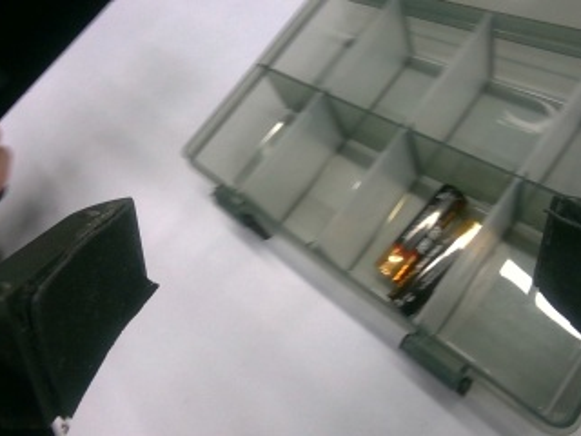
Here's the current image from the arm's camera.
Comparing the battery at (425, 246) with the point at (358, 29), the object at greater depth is the point at (358, 29).
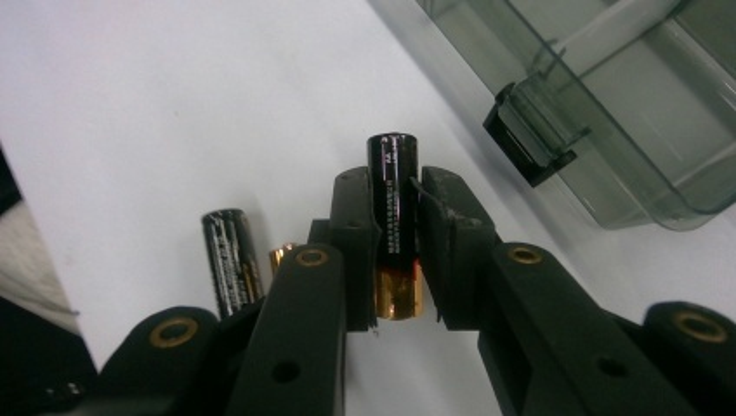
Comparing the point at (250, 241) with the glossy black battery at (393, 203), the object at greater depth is the point at (250, 241).
